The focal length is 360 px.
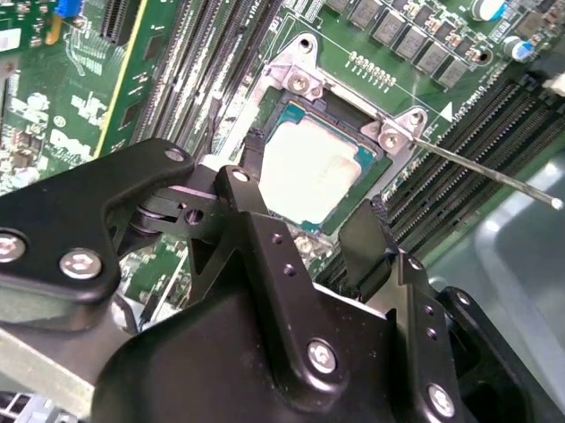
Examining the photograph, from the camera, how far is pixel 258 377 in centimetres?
6.0

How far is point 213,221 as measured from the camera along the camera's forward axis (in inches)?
4.12

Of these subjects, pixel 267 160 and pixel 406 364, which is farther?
pixel 267 160

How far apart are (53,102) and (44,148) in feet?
0.09

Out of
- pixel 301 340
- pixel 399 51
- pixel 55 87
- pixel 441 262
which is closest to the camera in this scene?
pixel 301 340

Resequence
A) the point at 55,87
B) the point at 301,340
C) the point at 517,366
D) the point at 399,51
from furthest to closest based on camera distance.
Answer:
the point at 55,87, the point at 399,51, the point at 517,366, the point at 301,340

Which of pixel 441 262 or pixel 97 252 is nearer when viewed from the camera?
pixel 97 252

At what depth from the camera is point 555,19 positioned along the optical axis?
0.420 feet

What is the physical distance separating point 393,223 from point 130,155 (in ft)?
0.43

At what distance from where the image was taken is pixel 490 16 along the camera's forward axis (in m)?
0.12

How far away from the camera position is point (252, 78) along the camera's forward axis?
0.482 feet

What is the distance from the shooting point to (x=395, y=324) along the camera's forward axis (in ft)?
0.29

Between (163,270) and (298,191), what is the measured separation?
104mm

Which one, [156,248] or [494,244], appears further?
[156,248]

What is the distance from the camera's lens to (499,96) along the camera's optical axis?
0.14 meters

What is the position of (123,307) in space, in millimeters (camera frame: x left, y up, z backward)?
(97, -59, -217)

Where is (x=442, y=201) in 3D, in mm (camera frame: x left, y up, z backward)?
(-77, 5, -169)

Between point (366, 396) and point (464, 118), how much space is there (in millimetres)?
128

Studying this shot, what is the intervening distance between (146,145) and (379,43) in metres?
0.10

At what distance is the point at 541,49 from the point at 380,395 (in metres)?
0.14

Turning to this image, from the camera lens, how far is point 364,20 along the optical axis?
12.7 cm

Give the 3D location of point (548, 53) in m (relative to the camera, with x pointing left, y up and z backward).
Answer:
(-0.093, 0.055, -0.123)

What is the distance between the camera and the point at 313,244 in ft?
0.62
